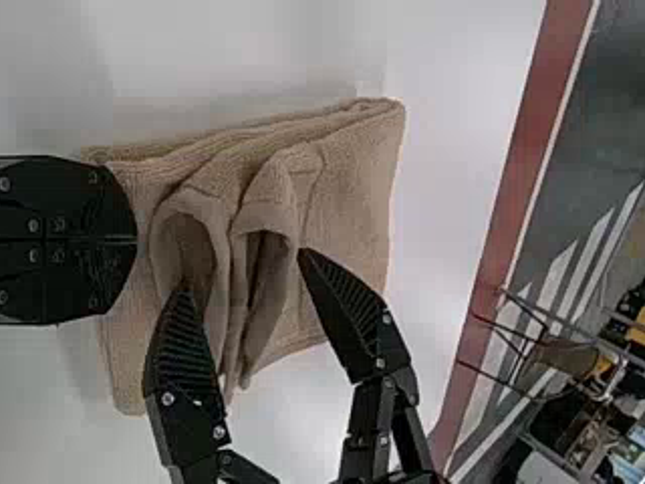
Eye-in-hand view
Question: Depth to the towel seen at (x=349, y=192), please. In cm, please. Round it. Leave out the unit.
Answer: 28

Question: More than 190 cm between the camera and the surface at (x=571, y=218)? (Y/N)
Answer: Y

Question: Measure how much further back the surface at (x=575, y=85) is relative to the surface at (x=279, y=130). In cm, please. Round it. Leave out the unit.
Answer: 268

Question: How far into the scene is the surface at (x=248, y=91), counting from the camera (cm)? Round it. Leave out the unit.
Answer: 25

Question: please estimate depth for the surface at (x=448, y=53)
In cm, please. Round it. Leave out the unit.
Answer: 36

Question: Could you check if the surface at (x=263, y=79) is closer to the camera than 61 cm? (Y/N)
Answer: Y

